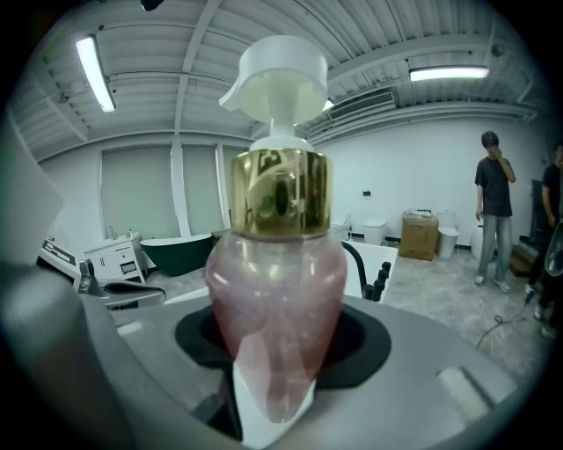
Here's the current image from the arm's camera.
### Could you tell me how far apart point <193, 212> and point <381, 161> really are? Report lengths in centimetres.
426.6 centimetres

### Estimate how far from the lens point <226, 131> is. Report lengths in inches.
99.6 inches

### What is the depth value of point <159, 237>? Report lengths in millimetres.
2166 millimetres

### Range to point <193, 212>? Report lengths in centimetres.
261.0 centimetres

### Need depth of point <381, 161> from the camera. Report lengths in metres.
2.346 metres

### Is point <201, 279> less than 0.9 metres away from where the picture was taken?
No

